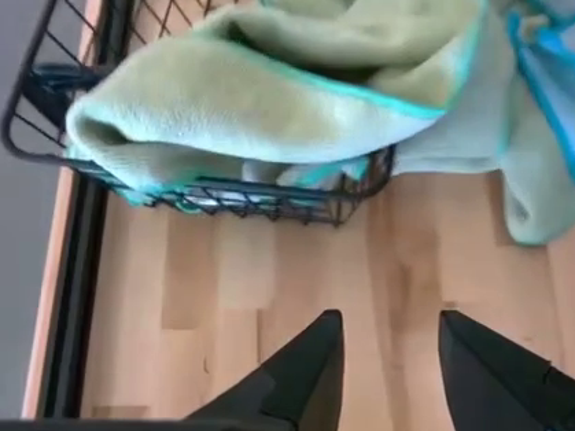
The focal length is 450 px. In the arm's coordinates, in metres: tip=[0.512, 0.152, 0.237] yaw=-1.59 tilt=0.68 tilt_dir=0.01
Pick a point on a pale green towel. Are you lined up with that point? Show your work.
Pale green towel: at (280, 89)
Going straight down, the gripper lands at: (375, 379)
Offset right in the image ≈ -0.050 m
Offset up in the image ≈ 0.135 m
Image right, in the arm's axes = (cos(yaw), sin(yaw)) = (cos(-1.59), sin(-1.59)) = (-0.019, -1.000)
Image up, in the arm's axes = (-sin(yaw), cos(yaw)) = (1.000, -0.019)
Move = offset right × image right + offset up × image up = -0.050 × (-0.019, -1.000) + 0.135 × (1.000, -0.019) = (0.136, 0.047) m
Target = tip + move = (0.512, 0.152) + (0.136, 0.047) = (0.648, 0.199) m
Length of the move = √(0.136² + 0.047²) = 0.144 m
Lined up (within 0.02 m)? 0.144 ≥ 0.02, so no
